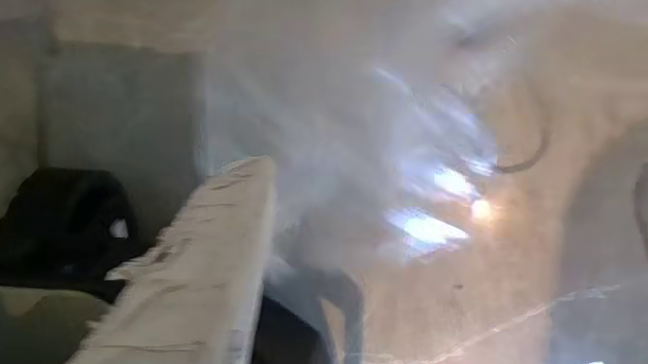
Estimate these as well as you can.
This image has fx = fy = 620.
Operator: Guess how far the trash bag located at (384, 89) is from the lens. In centimeters, please. Just the number.
Robot: 56.0
Operator: Which is closest to the camera between point (572, 120) and point (528, 348)?
Robot: point (572, 120)
Operator: Give the depth of point (66, 29) relative to the camera. In centimeters, please. Just the number.
Robot: 61.1
Operator: How much larger is the depth of point (608, 188) than that of point (95, 266), in centimeters? Just the number.
Robot: 12.1
Operator: What depth would a depth sensor at the camera report for point (515, 129), in centimeters? Just the number.
Robot: 58.0
Operator: How far does the camera sit from point (335, 335), in centimeters? Just the number.
Robot: 68.3
Operator: In three-dimensional space, how far apart are the trash bag located at (384, 89) and point (608, 188), in centimeters? Just the number.
Robot: 24.2
